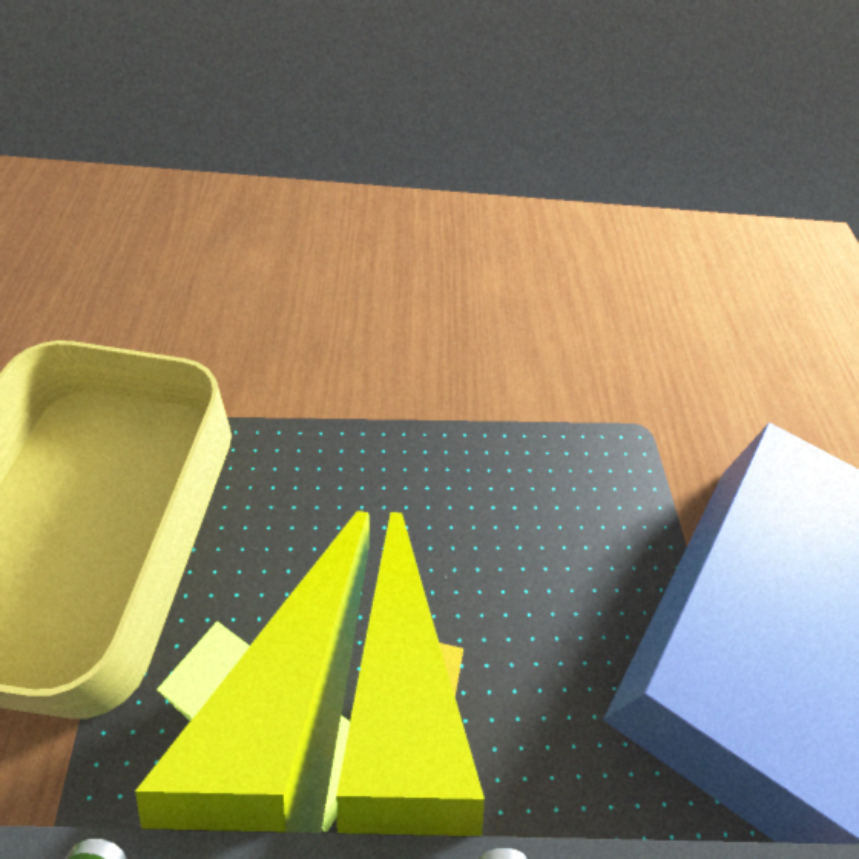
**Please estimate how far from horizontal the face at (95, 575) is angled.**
0 degrees.

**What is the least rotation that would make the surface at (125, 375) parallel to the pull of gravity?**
0 degrees.

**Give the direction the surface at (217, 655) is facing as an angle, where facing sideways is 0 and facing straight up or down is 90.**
90 degrees.

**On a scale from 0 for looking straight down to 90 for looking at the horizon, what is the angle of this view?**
35 degrees.

